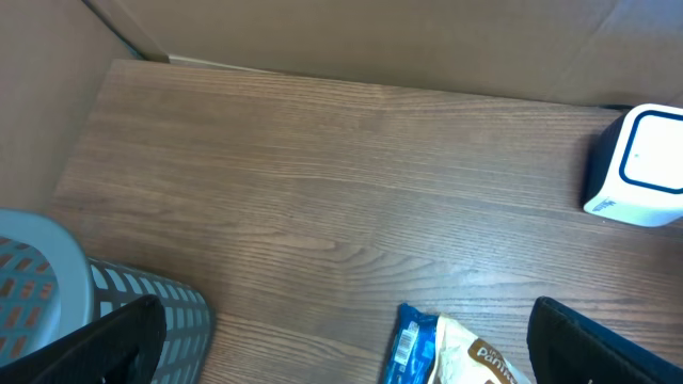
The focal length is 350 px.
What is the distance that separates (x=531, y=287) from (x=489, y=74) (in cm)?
29.3

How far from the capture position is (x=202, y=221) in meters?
0.514

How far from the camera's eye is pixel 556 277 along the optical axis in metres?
0.430

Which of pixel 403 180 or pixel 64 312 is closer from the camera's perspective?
pixel 64 312

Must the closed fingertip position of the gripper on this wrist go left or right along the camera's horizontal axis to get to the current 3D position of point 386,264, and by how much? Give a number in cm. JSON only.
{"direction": "right", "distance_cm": 5.9}

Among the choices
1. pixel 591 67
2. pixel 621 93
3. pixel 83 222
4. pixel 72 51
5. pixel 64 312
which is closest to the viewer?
pixel 64 312

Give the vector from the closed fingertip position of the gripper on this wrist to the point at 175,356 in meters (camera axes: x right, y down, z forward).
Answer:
(-0.170, 0.133, 0.256)

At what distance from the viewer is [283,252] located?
0.484m

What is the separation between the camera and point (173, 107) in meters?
0.585

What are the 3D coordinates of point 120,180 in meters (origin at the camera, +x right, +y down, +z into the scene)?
(-0.359, -0.021, 0.554)

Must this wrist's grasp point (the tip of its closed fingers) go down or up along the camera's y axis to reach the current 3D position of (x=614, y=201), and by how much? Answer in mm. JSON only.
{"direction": "up", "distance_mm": 25}

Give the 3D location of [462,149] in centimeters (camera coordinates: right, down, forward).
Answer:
(17.2, -6.3, 49.7)

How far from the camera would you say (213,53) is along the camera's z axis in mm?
610

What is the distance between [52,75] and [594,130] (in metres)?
0.838

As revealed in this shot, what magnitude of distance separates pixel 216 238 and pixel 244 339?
147 mm

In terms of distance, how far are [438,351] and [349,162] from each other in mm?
275

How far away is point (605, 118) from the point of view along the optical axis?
1.589ft

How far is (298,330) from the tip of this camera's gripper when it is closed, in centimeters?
38.7

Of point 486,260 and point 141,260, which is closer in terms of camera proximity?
point 486,260

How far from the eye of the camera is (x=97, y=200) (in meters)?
0.548

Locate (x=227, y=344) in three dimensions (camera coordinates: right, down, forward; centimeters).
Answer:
(-15.2, 19.9, 45.5)

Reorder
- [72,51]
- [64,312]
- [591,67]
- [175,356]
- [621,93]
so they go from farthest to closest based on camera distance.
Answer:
[72,51] > [621,93] > [591,67] > [175,356] > [64,312]

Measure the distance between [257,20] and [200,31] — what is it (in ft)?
0.406

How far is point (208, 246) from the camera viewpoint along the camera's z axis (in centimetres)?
50.0

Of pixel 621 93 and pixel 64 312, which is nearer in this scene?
pixel 64 312

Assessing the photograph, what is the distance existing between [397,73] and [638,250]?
397 mm

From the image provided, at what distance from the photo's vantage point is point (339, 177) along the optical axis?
1.664ft
